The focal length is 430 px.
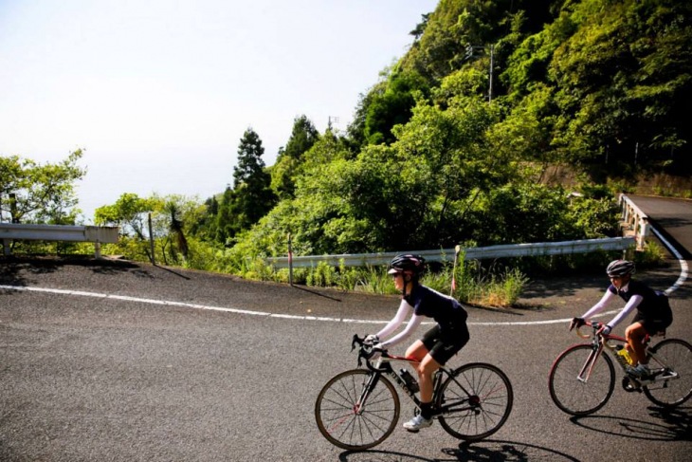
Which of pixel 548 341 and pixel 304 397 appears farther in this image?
pixel 548 341

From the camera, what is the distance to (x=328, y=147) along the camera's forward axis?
146ft

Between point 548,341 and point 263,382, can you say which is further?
point 548,341

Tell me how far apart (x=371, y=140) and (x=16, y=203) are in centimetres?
4264

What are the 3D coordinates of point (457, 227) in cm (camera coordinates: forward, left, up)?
(1348, -346, 12)

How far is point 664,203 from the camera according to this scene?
24656mm

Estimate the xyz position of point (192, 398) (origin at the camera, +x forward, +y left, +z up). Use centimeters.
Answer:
(503, 177, -194)

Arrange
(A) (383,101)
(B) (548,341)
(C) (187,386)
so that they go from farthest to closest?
(A) (383,101), (B) (548,341), (C) (187,386)

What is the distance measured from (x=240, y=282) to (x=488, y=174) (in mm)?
7881

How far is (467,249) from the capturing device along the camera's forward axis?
1079 centimetres

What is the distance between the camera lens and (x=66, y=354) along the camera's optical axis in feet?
19.8

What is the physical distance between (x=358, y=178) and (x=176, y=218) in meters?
43.8

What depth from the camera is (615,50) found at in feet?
109

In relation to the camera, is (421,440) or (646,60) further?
(646,60)

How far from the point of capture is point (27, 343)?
6293 millimetres

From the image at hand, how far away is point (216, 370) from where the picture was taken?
5.69m

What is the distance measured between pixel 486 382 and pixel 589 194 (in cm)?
2341

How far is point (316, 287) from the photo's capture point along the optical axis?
959 centimetres

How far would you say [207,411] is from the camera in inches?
189

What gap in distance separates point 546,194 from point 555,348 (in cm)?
948

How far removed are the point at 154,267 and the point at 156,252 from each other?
123ft

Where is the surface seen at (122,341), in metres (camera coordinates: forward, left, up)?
(6.46, 3.32, -1.65)

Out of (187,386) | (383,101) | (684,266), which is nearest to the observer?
(187,386)
